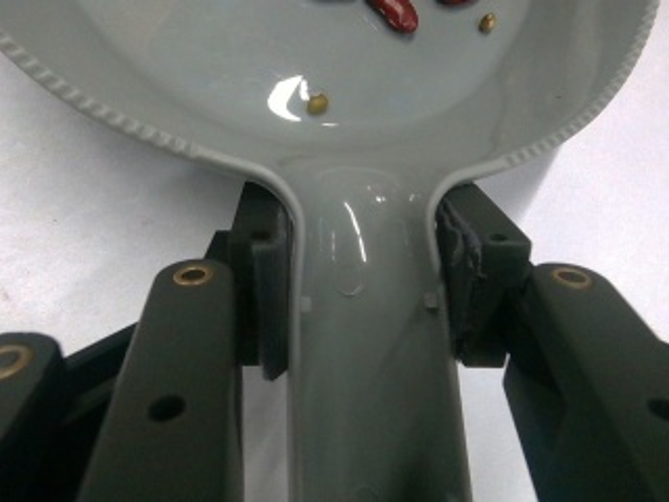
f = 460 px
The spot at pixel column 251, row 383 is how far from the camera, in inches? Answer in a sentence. Looking through the camera, the spot at pixel column 251, row 383 is about 4.0 in away.
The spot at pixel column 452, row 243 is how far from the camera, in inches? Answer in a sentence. Looking through the camera, the spot at pixel column 452, row 243 is about 3.2 in away.
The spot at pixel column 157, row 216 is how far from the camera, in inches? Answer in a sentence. Looking through the camera, the spot at pixel column 157, row 216 is about 4.3 in away.
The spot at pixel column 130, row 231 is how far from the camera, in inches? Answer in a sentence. Looking through the camera, the spot at pixel column 130, row 231 is about 4.2 in away.
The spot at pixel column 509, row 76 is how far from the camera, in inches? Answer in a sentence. Looking through the camera, the spot at pixel column 509, row 76 is about 4.8 in away.
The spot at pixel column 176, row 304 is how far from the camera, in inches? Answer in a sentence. Looking through the camera, the spot at pixel column 176, row 304 is about 2.6 in away.
